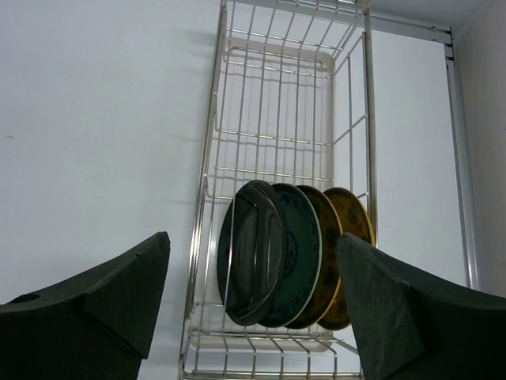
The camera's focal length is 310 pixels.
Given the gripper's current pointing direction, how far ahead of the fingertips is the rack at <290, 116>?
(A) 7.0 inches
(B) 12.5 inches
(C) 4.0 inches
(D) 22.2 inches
(B)
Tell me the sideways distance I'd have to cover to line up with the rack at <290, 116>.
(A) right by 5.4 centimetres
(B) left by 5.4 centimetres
(A)
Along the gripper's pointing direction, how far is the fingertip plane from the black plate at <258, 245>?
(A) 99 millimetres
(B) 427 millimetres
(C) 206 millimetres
(A)
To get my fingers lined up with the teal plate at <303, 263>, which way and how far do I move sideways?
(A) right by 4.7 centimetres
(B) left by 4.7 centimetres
(A)
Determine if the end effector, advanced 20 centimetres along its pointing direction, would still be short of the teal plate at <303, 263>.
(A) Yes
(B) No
(B)
